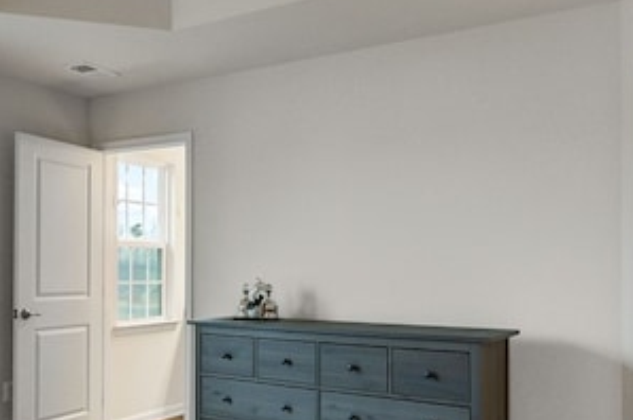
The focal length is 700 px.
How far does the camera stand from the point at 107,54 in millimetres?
3839

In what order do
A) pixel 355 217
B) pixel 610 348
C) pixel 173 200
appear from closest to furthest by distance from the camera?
pixel 610 348, pixel 355 217, pixel 173 200

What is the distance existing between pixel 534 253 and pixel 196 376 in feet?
5.95

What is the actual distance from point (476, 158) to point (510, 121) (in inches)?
9.0

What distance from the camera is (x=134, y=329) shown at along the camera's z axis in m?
5.38

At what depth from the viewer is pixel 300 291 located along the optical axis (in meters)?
4.02

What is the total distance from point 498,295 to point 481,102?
0.96 metres

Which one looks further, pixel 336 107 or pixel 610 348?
pixel 336 107

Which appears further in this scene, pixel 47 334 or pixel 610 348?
pixel 47 334

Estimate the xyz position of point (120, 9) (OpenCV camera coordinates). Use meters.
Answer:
(-0.96, -0.97, 3.38)

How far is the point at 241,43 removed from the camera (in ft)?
12.2

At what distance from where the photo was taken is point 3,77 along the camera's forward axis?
4.20 metres

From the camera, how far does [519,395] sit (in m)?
3.41

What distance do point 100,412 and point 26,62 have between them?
90.6 inches

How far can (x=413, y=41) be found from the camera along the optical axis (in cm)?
379

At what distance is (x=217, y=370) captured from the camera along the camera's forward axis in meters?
3.57

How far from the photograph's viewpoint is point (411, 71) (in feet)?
12.4

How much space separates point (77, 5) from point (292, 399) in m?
2.14

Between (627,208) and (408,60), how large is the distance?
1.31m

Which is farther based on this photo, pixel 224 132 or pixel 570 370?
pixel 224 132

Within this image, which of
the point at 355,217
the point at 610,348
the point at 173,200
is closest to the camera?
the point at 610,348

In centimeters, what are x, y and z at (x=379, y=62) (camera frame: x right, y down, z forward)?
(32, -78, 388)

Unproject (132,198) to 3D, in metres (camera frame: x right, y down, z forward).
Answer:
(-1.50, -0.09, 5.60)
